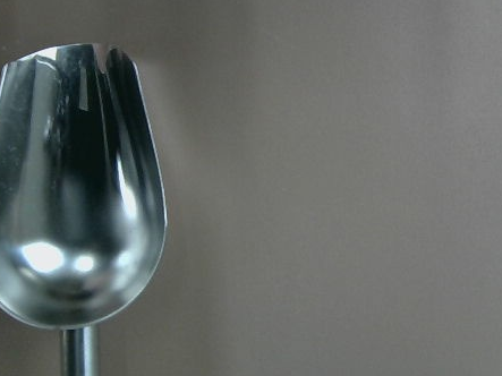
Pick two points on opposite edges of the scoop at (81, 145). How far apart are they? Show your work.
Real size ~ 14.9 cm
Opposite edges: (54, 328), (96, 46)
Apparent size = sqrt((96 - 54)**2 + (328 - 46)**2) = 285 px
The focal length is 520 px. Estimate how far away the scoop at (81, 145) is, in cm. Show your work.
Depth = focal length * real size / apparent size = 520 * 14.9 / 285 = 27.2 cm
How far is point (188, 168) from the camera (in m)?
0.308
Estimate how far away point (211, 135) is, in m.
0.308
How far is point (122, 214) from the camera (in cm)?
28.6
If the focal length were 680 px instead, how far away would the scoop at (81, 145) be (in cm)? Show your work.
Depth = focal length * real size / apparent size = 680 * 14.9 / 285 = 35.6 cm
